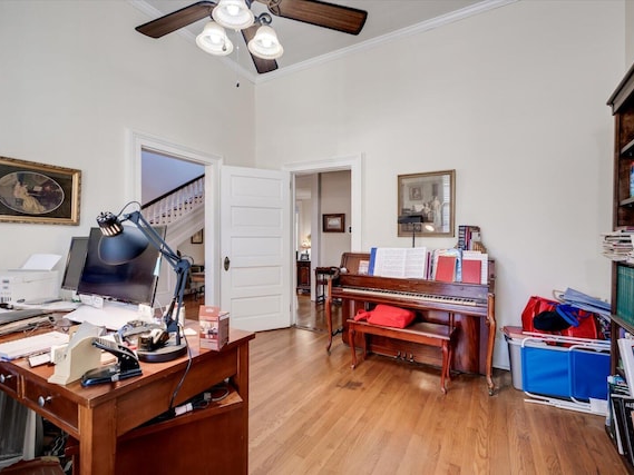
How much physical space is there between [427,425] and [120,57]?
153 inches

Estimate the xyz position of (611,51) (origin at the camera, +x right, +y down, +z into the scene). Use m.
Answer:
(2.39, -1.52, 2.51)

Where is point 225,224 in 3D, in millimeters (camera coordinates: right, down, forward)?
(-1116, -164, 3655)

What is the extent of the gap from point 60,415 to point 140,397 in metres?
0.24

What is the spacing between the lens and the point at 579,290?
2596mm

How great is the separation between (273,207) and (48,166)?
227 centimetres

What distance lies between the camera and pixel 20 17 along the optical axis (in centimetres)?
210

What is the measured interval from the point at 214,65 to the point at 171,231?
3.33 meters

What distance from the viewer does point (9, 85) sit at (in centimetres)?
205

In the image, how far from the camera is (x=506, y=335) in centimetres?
248

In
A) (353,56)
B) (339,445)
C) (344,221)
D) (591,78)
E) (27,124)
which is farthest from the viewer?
(344,221)

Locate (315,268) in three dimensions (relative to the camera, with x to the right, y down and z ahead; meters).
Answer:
(-0.03, 0.58, 5.68)

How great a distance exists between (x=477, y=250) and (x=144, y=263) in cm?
267

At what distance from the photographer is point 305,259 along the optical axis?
7051 millimetres

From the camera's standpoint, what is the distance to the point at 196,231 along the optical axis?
6269mm

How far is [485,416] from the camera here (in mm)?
2095

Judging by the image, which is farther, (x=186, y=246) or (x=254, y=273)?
(x=186, y=246)

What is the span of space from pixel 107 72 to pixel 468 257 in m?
3.60

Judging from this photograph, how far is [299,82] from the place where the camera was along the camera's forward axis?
4015mm

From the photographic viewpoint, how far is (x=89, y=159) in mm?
2518

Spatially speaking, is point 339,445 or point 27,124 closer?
point 339,445

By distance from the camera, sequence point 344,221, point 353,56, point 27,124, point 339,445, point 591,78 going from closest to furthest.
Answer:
point 339,445
point 27,124
point 591,78
point 353,56
point 344,221
